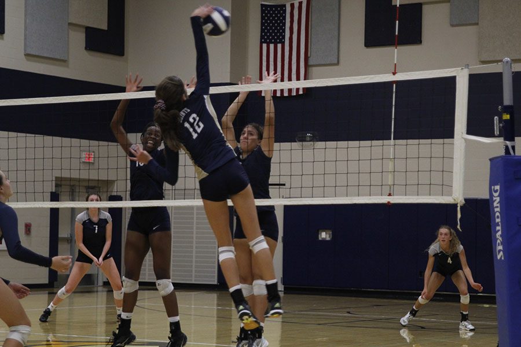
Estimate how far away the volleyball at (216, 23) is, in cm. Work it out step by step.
Opposite edges: (216, 6), (216, 36)
True span ≈ 21.2 cm
Span in pixels = 36 - 6 = 30 px
Focal length ≈ 1290 px
Depth = focal length * true span / span in pixels = 1290 * 21.2 / 30 = 911.6 cm
